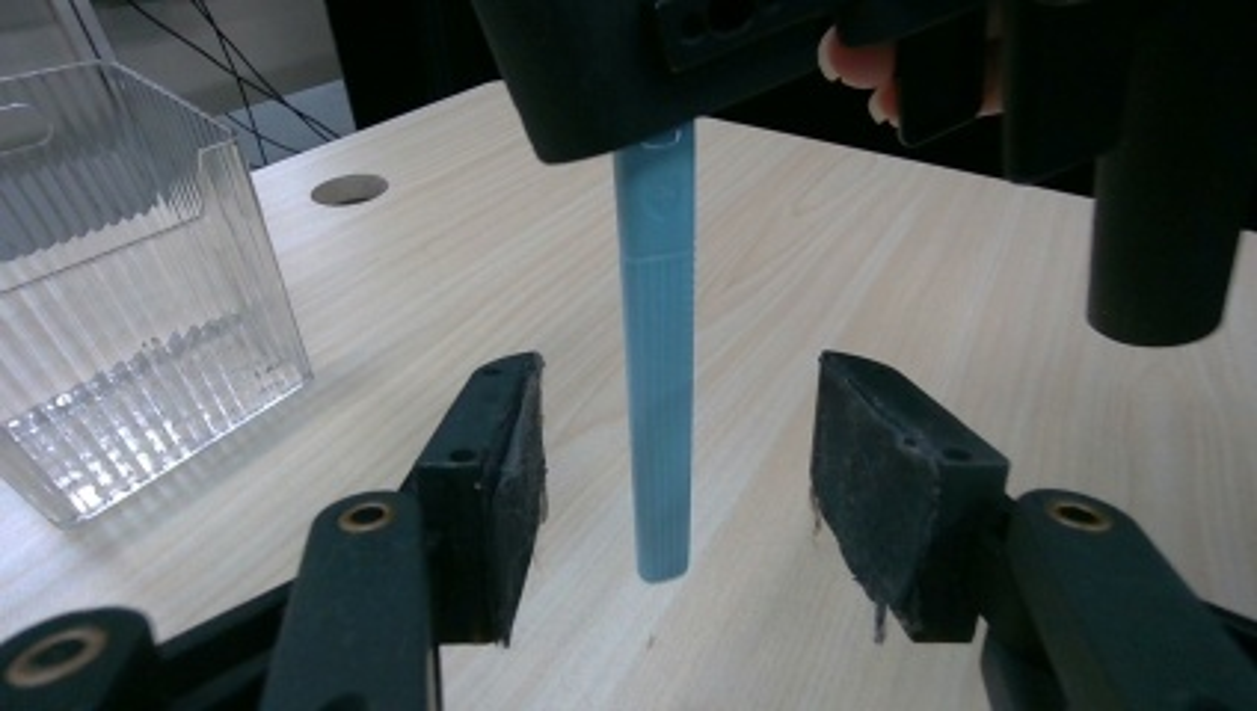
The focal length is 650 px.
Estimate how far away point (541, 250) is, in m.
0.361
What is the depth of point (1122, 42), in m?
0.090
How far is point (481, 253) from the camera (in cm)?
35.9
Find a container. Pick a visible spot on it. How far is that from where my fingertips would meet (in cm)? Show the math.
Where the fingertips would meet: pixel (683, 398), depth ≈ 11.4 cm
Container: pixel (149, 339), depth ≈ 21.0 cm
Ahead = object depth - fingertip depth = 21.0 - 11.4 = 9.6 cm
Right of the fingertips ≈ -16.7 cm
Down from the fingertips ≈ -1.3 cm
Distance = sqrt(ahead^2 + right^2 + down^2) = sqrt(9.6^2 + (-16.7)^2 + (-1.3)^2) = 19.3 cm
